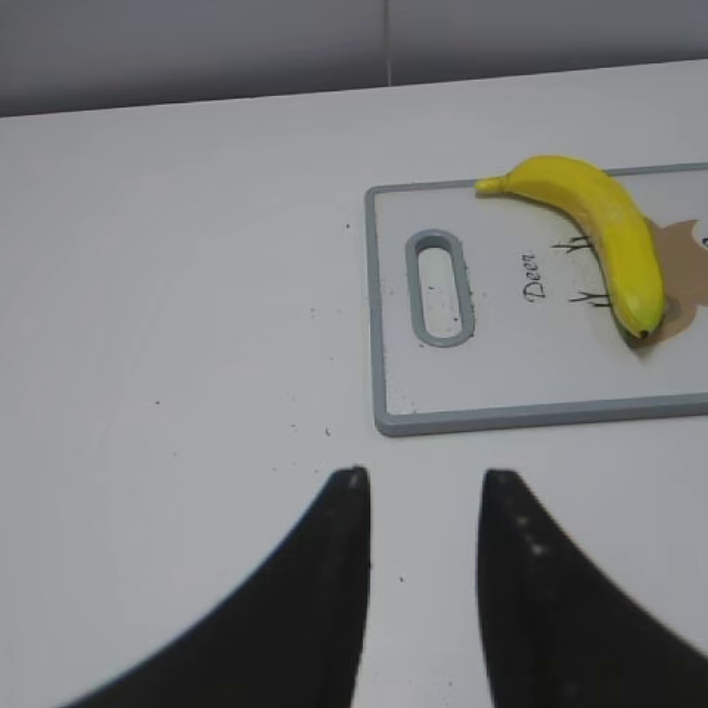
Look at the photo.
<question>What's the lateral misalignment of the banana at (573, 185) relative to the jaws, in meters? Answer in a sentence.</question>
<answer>The left-right offset of the banana with respect to the end effector is 0.108m to the right.</answer>
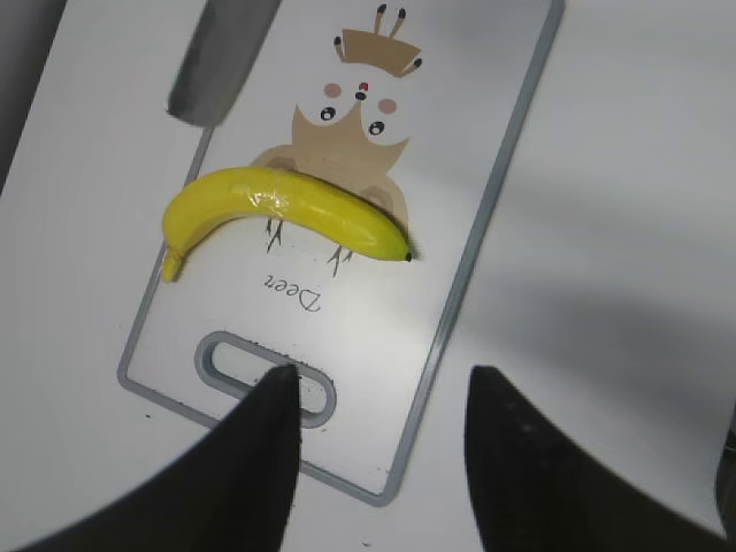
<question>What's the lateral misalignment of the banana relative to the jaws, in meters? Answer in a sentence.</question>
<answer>The left-right offset of the banana with respect to the end effector is 0.100m to the left.</answer>
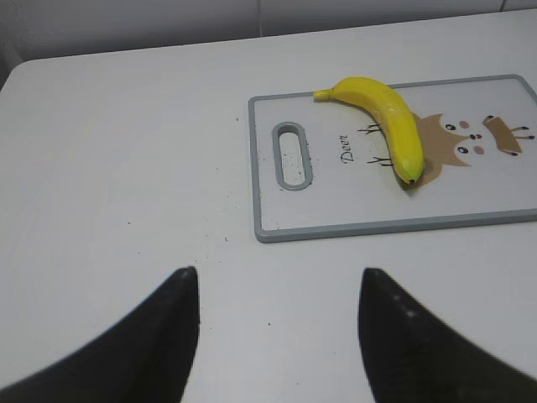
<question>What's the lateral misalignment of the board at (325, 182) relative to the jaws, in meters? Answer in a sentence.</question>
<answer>The left-right offset of the board with respect to the end effector is 0.054m to the right.</answer>
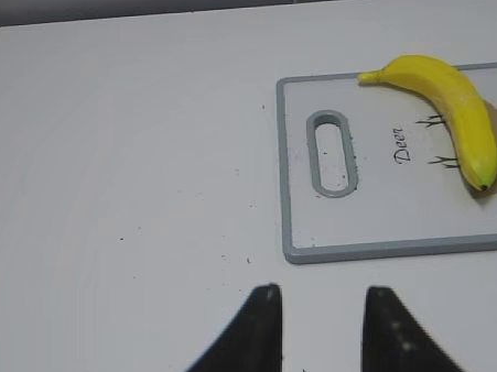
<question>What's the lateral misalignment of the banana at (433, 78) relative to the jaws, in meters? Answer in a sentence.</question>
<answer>The left-right offset of the banana with respect to the end effector is 0.108m to the right.</answer>
